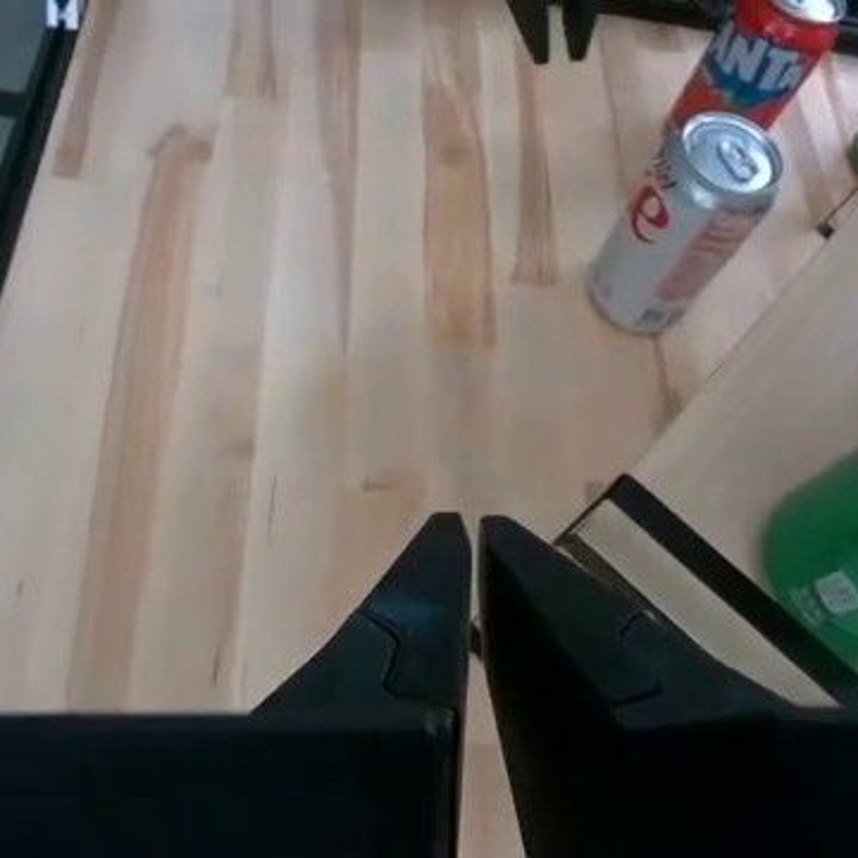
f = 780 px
Starting from the centre of the picture, which direction leads toward the red can near (778, 36), right or left? Right.
Treating the image as a 2D array with row 0 at the bottom, is the silver Diet Coke can near (701, 201) in a higher-numbered row than the red can near (778, 36)? No.
